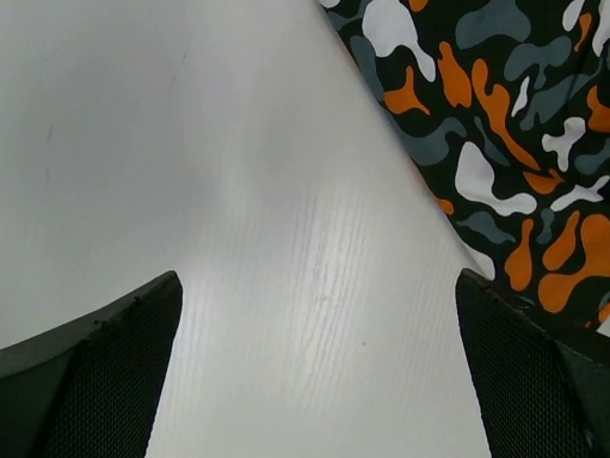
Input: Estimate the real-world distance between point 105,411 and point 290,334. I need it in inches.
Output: Roughly 7.2 inches.
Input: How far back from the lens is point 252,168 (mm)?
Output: Around 258 millimeters.
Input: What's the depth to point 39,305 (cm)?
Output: 23.6 centimeters or so.
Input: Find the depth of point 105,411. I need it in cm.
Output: 9.7 centimeters.
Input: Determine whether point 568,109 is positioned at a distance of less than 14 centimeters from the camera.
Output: Nope.
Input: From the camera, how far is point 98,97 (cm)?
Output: Point 98,97 sits about 23.4 centimeters away.
